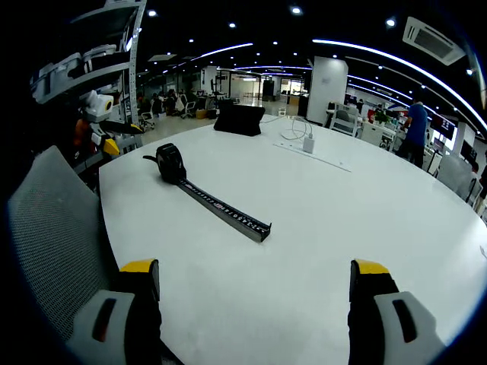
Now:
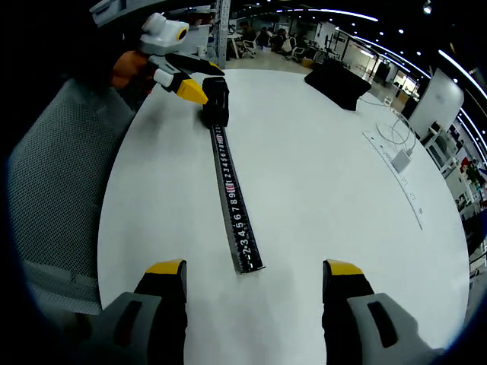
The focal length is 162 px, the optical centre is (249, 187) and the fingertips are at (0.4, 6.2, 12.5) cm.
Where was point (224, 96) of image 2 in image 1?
[179, 155]
